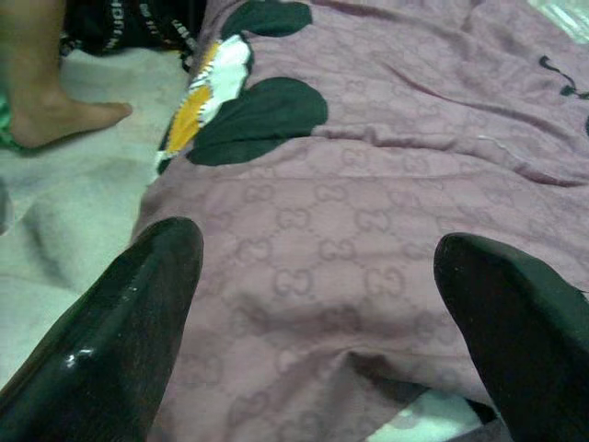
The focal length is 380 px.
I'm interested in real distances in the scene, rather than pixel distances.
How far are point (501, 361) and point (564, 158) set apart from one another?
254 mm

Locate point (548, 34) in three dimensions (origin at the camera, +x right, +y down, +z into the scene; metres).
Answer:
(0.287, -0.211, 0.426)

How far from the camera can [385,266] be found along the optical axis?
0.156 m

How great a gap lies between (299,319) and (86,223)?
675 mm

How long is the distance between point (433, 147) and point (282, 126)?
0.099 metres

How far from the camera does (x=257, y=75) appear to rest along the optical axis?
0.293 metres

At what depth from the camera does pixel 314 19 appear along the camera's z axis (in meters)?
0.363

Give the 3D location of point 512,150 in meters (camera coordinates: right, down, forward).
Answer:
(0.144, -0.046, 0.249)

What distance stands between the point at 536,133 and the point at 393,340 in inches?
9.00

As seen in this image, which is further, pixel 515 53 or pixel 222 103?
pixel 515 53

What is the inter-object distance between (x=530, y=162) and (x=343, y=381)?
20.3 cm

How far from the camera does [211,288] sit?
0.511 feet

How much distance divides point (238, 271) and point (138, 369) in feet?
0.302

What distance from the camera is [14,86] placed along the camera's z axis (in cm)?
67.2

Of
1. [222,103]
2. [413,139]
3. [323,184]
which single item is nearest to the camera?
[323,184]

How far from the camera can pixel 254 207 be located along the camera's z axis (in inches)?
7.14

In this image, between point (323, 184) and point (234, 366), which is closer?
point (234, 366)

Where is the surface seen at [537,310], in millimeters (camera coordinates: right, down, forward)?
(41, 15, 63)

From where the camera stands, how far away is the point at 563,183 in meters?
0.246

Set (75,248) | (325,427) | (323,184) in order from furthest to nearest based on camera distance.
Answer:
(75,248), (323,184), (325,427)

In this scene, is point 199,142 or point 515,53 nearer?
point 199,142

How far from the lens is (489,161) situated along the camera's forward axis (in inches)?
9.39

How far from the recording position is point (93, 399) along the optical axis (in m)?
0.055
